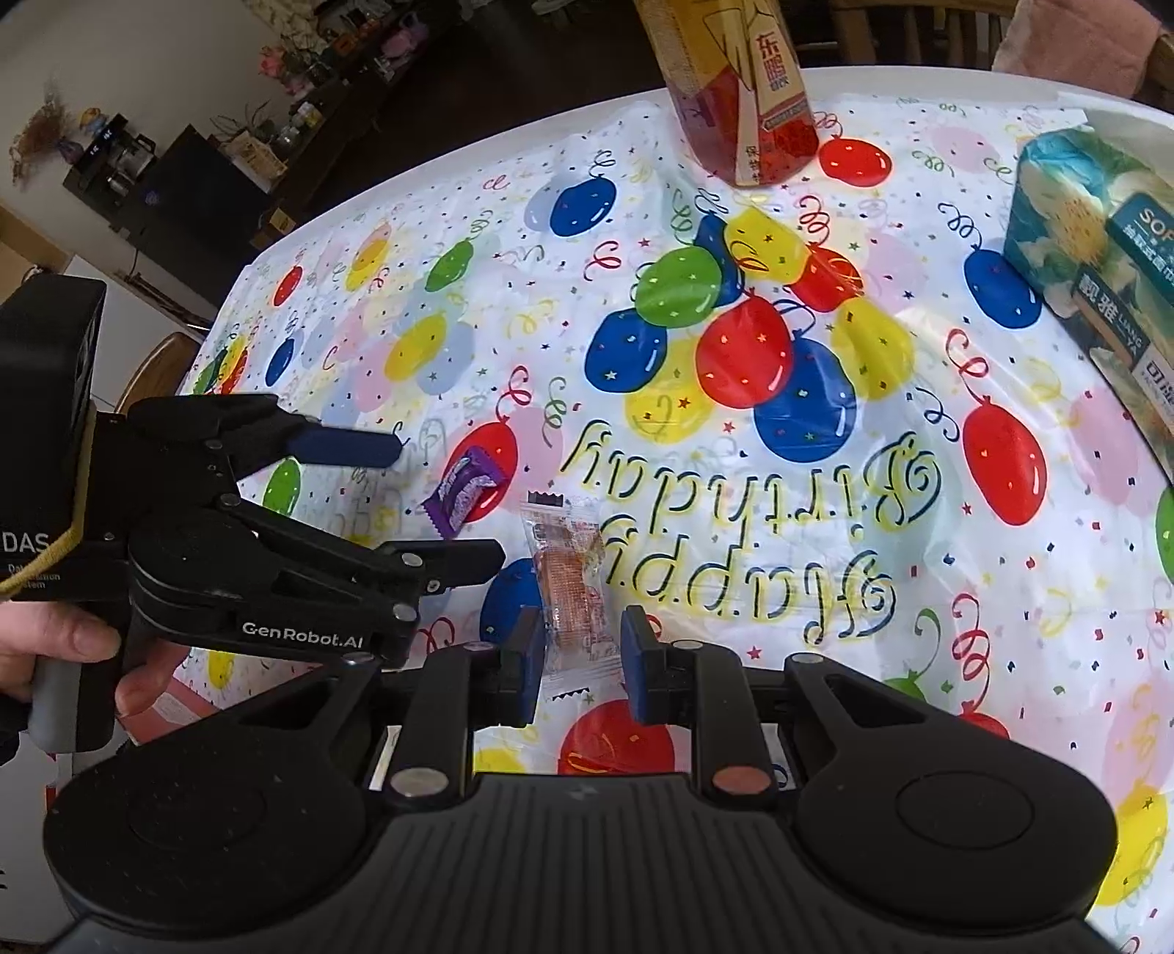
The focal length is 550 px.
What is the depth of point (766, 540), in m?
0.19
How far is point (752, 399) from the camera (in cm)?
21.2
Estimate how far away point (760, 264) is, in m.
0.22
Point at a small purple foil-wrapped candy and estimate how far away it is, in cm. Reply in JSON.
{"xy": [475, 475], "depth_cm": 26.0}
